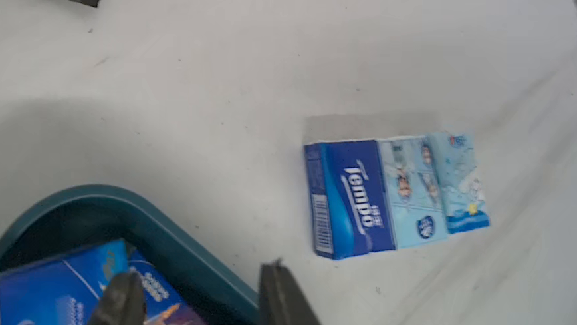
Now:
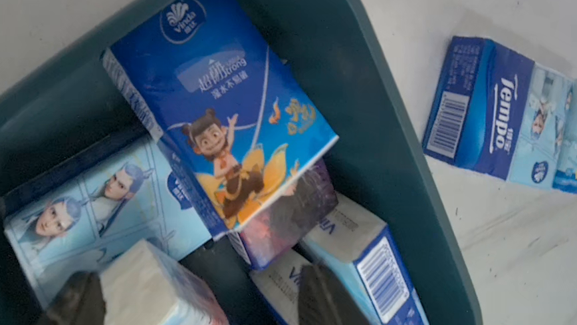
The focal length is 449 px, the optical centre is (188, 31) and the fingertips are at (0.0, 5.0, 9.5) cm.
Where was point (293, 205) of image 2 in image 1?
out of view
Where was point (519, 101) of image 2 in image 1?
[373, 179]
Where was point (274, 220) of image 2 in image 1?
out of view
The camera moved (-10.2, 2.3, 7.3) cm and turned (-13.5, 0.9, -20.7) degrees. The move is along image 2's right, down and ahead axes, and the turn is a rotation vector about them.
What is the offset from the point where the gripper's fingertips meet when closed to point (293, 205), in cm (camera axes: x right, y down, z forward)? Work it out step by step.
Same point in image 1: out of view, so can't triangulate
Depth by eye: about 20.1 cm
Right of the camera: about 4.7 cm
Down from the camera: about 7.3 cm
From the fingertips = (right, down, depth) - fingertips = (4.7, 7.3, 20.1) - (0.0, 5.0, 9.5) = (4.7, 2.3, 10.6) cm
Between the fingers? no
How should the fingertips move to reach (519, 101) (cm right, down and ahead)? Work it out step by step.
Same point in image 1: (373, 179)
Lens distortion: small
With the camera's turn undone = (373, 179) rotated by (13.5, -0.9, 20.7) degrees = (312, 120)
Shift in x = 312 - 519 = -207 px
Pixels from centre = 312 - 188 = 124 px
Depth = (focal length * move right - pixels from centre * move ahead) / shift = (449 * (-10.2) - 124 * 7.3) / (-207) = (-4579.8 - 905.2) / (-207) = -5485 / (-207) = 26.5 cm
Right of the camera: about 19.5 cm
Down from the camera: about 3.8 cm
From the fingertips = (right, down, depth) - fingertips = (19.5, 3.8, 26.5) - (0.0, 5.0, 9.5) = (19.5, -1.2, 17.0) cm
Between the fingers? no
